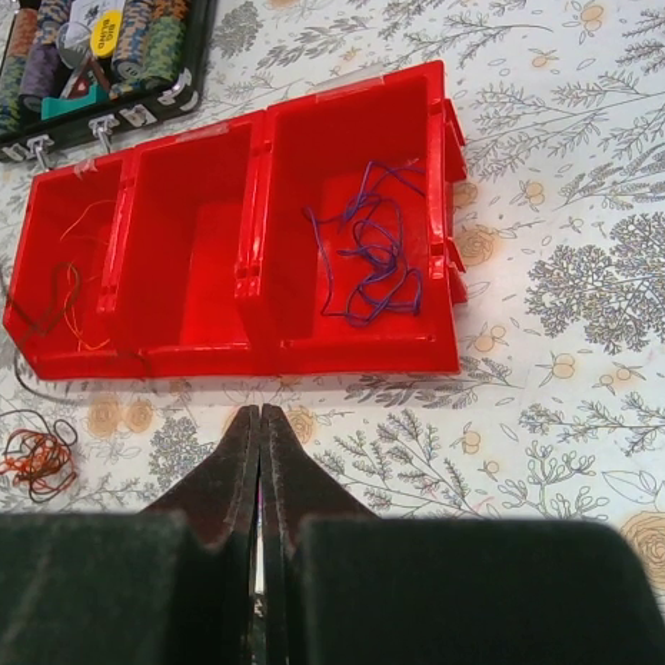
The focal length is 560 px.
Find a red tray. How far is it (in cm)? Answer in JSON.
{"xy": [190, 245], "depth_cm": 48.7}
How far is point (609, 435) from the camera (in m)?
0.306
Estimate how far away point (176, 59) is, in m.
0.518
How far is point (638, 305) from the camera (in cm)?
31.5
